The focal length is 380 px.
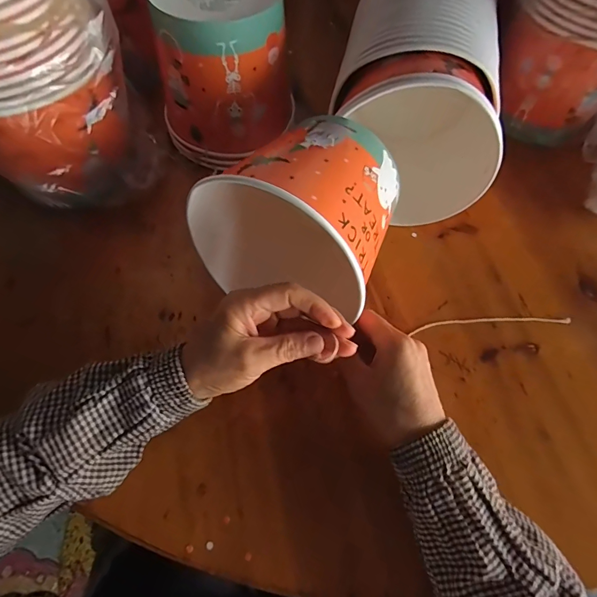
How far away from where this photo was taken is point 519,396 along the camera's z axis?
351 millimetres

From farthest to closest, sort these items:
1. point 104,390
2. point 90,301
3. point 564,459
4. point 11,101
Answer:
point 90,301, point 564,459, point 11,101, point 104,390

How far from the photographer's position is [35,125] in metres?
0.310

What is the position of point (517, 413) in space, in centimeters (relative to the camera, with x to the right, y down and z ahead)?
(20.1, 10.5, 34.6)

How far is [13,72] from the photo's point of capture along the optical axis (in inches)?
11.23

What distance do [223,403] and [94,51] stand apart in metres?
0.326

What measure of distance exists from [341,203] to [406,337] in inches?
4.44

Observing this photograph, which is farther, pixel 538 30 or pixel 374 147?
pixel 538 30

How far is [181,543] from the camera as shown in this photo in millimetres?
292

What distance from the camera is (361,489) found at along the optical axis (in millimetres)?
304

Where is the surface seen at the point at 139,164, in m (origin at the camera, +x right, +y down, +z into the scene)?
(-0.180, -0.152, 0.428)

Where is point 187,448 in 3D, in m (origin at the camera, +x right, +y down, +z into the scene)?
(-0.095, 0.128, 0.322)

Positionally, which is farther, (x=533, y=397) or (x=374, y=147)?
(x=533, y=397)

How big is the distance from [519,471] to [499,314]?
148 millimetres

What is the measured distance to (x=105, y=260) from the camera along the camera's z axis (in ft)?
1.304

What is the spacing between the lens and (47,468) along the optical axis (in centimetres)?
25.5

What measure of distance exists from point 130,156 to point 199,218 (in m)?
0.173

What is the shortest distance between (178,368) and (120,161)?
0.278m

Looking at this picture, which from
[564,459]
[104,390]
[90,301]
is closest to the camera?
[104,390]

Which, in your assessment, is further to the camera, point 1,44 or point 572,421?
point 572,421

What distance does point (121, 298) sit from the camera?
384mm

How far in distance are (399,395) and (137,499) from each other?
0.738 ft

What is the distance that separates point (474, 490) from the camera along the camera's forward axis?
25.7 centimetres
